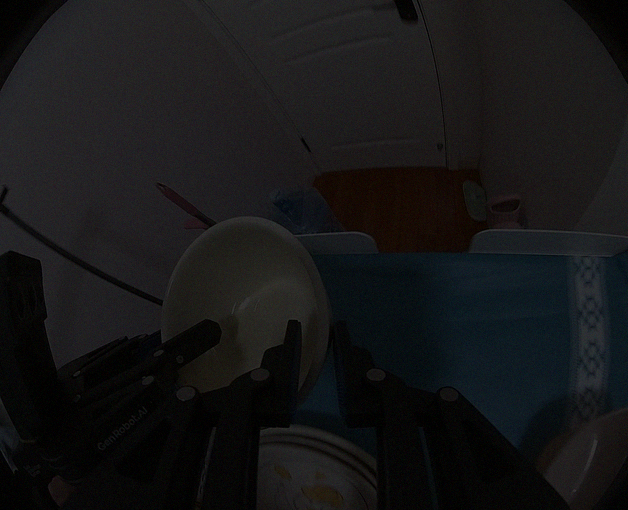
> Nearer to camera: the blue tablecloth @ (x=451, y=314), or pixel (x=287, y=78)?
the blue tablecloth @ (x=451, y=314)
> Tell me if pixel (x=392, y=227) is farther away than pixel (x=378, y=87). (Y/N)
Y
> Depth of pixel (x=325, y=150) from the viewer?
about 1.185 metres
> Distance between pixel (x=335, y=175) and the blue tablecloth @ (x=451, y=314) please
about 1.259 metres
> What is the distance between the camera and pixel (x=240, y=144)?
about 0.846 metres
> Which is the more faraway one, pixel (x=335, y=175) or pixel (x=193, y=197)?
pixel (x=335, y=175)
